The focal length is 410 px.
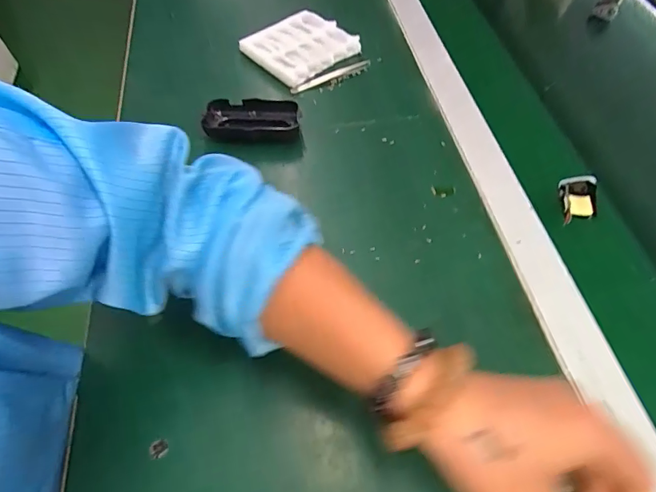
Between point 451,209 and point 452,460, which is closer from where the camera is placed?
point 452,460

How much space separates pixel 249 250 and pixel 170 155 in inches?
2.94

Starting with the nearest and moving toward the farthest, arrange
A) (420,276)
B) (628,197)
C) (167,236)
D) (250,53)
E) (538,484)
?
(538,484), (167,236), (420,276), (628,197), (250,53)

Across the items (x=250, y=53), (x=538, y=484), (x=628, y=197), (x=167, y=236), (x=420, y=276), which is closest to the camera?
(x=538, y=484)

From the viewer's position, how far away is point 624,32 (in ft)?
1.989

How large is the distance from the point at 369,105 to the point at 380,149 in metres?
0.076

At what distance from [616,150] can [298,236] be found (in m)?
0.445

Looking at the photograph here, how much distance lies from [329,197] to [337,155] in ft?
0.202

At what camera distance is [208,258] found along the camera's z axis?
9.77 inches

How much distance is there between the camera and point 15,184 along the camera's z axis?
0.186m

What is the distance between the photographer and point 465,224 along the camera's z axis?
422 millimetres

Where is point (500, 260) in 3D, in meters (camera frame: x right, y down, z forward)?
(0.169, 0.014, 0.401)

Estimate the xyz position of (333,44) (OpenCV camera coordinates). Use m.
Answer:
(0.008, -0.275, 0.564)

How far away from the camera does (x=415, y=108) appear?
501 mm

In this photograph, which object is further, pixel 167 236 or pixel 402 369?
pixel 167 236

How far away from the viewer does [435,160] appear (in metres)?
0.470

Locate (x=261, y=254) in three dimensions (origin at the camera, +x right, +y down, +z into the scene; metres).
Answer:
(-0.040, 0.005, 0.249)

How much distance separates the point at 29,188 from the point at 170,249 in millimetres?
72

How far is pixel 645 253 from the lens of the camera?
0.411m

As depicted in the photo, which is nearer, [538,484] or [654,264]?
[538,484]

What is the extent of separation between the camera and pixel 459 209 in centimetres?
43.2

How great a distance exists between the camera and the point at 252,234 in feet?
0.834

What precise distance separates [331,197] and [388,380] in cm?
26.5
